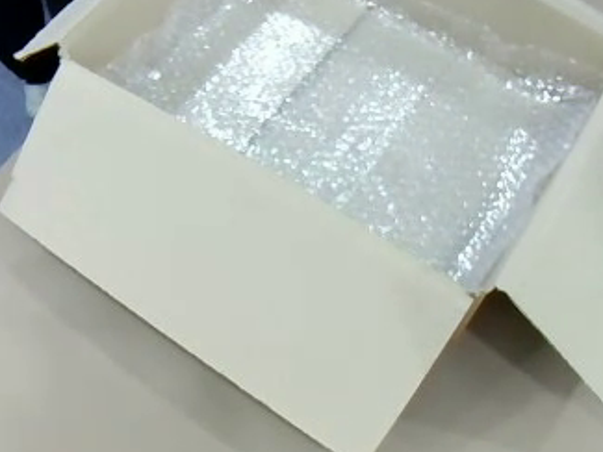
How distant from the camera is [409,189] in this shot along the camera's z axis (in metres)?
0.52

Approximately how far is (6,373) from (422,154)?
14.44 inches

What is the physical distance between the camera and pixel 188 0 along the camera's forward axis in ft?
1.91

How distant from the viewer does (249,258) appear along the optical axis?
423mm

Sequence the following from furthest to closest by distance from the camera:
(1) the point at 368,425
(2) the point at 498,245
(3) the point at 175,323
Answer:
1. (2) the point at 498,245
2. (3) the point at 175,323
3. (1) the point at 368,425

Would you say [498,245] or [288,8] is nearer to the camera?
[498,245]

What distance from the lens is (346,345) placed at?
40.2 cm

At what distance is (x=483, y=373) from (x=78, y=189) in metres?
0.32

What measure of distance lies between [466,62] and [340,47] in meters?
0.11

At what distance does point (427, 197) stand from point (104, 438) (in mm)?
301

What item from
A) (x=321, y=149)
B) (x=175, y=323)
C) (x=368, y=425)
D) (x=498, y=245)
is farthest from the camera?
(x=321, y=149)

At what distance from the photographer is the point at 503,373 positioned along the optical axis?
18.25 inches

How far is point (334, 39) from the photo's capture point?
59.2cm

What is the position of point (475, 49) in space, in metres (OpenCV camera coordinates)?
(0.155, -0.160, 0.575)

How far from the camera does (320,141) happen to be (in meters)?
0.54

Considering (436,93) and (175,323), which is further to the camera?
(436,93)

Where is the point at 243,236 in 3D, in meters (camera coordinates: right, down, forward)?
(-0.036, 0.006, 0.425)

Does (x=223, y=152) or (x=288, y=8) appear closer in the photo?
(x=223, y=152)

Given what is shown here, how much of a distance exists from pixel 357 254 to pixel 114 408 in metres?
0.20

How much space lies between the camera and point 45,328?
0.48 meters

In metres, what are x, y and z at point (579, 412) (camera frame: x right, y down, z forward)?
(0.206, 0.131, 0.450)

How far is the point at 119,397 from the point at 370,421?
183 millimetres

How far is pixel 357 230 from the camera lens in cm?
40.7
